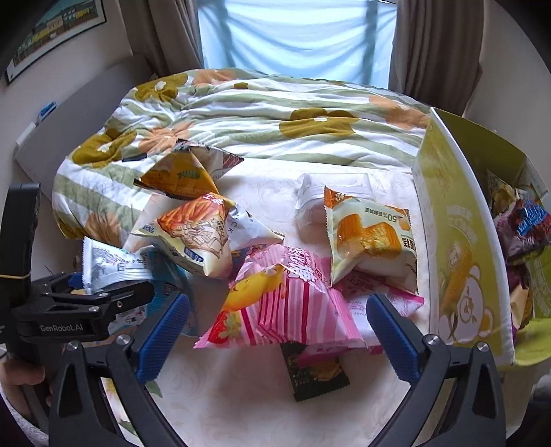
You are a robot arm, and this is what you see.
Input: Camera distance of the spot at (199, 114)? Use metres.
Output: 0.79 metres
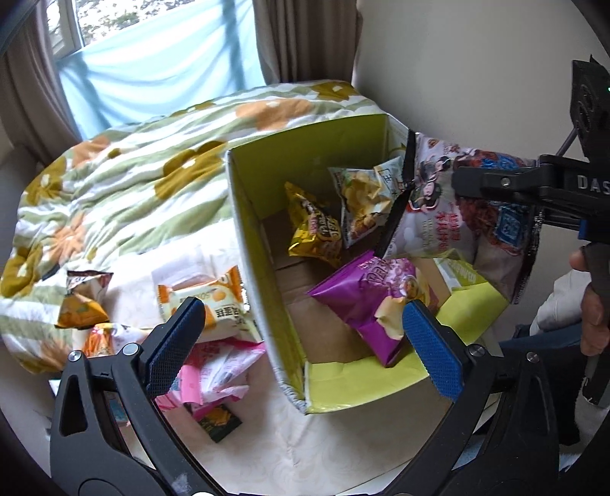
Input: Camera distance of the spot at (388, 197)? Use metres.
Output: 0.29 metres
